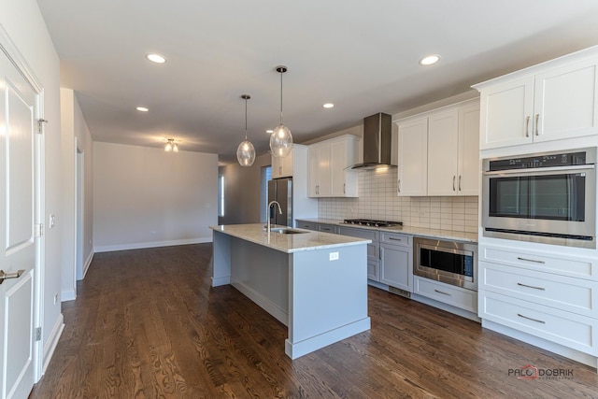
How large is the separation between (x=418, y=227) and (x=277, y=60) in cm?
283

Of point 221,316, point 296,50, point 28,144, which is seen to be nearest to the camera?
point 28,144

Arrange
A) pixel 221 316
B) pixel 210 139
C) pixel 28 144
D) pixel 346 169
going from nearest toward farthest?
1. pixel 28 144
2. pixel 221 316
3. pixel 346 169
4. pixel 210 139

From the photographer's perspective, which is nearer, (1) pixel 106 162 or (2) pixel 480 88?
(2) pixel 480 88

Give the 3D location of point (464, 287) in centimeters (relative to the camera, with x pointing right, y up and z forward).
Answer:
(176, -93, 296)

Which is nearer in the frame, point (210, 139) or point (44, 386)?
point (44, 386)

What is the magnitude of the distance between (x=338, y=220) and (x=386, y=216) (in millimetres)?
910

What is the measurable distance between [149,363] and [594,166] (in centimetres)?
369

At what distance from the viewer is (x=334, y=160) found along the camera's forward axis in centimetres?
501

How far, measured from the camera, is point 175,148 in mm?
5840

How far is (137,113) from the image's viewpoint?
4262 mm

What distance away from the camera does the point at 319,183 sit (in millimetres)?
5379

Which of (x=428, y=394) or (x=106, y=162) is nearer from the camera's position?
(x=428, y=394)

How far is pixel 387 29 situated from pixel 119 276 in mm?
5018

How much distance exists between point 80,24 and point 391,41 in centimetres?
241

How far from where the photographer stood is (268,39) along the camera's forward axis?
2281 millimetres

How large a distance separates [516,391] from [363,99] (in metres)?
3.21

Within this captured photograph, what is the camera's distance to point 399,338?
2562 millimetres

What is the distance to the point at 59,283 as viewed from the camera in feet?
8.93

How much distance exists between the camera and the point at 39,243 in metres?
2.01

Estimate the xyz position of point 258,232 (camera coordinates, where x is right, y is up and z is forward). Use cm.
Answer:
(-48, -38, 328)

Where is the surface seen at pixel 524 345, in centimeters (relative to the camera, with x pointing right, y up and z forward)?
(197, -127, 244)

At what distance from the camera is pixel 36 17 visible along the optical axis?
1887 millimetres
